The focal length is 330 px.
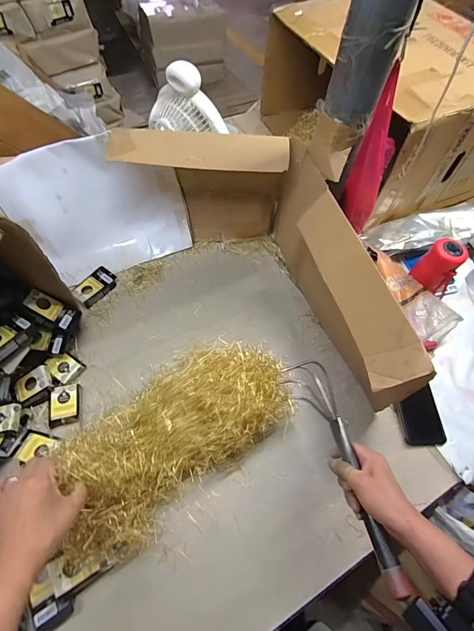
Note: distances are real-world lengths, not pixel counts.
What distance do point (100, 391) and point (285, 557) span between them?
447 mm

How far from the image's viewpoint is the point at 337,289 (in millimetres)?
564

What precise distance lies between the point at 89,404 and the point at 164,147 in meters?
0.54

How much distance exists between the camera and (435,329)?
662mm

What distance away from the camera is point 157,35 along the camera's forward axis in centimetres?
215.1

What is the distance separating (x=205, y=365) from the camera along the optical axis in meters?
0.55

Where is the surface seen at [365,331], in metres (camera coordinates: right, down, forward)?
(0.202, 0.026, 0.520)

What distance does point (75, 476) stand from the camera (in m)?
0.42

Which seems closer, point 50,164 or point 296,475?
point 296,475

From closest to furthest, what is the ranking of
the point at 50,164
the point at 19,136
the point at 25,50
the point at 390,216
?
the point at 50,164
the point at 390,216
the point at 19,136
the point at 25,50

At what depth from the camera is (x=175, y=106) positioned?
0.82 m

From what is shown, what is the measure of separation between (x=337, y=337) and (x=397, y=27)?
1.743 ft

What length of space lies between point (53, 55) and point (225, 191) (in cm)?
139.8

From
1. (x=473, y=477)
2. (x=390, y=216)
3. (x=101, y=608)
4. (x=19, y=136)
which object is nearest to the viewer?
(x=101, y=608)

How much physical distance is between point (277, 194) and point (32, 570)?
81.0 cm

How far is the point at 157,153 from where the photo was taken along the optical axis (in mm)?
663

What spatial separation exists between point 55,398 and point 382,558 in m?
0.58

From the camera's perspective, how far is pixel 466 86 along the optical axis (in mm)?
737

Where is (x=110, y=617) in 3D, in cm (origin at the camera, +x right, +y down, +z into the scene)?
(-18.7, 44.8, 49.1)

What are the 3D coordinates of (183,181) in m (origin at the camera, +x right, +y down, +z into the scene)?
(-0.127, -0.320, 0.791)

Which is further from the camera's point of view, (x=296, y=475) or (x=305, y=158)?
(x=305, y=158)

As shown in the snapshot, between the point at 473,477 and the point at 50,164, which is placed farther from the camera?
the point at 50,164

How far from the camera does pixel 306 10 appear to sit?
956 mm
